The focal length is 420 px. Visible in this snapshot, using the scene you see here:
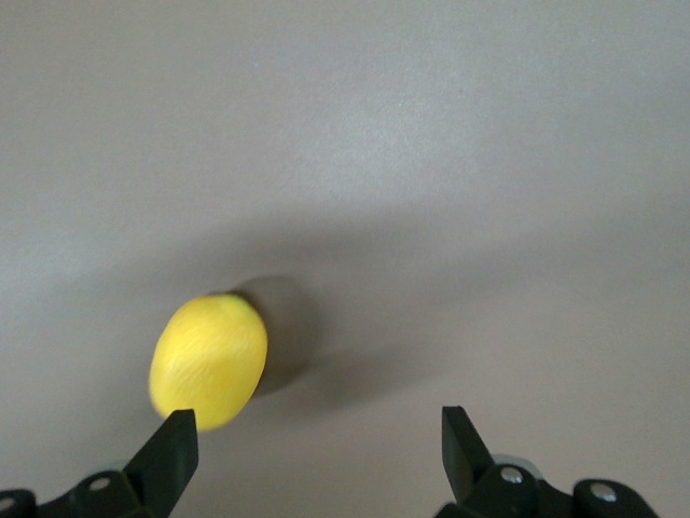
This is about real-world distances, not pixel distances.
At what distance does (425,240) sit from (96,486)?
21.5 cm

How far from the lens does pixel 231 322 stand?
9.11 inches

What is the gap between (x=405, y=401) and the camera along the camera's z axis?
0.289 m

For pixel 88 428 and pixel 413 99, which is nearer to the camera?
pixel 413 99

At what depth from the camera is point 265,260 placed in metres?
0.272

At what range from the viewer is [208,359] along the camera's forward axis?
0.224 metres

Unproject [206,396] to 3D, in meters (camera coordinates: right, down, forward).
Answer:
(-0.077, 0.074, 0.227)

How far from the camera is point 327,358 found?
0.929 ft

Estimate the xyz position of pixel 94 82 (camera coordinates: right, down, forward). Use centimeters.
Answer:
(-15.5, -10.9, 25.2)

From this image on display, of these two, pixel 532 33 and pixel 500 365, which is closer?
pixel 532 33

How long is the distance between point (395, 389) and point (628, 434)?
6.78 inches

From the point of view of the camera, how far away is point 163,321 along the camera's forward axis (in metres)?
0.277

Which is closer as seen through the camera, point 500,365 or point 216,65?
point 216,65

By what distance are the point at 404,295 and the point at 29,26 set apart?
280mm

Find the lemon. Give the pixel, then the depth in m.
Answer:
(210, 359), 0.224 m

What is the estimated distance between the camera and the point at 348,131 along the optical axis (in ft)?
0.851

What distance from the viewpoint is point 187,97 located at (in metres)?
0.255

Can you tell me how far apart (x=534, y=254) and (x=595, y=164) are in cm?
6.8
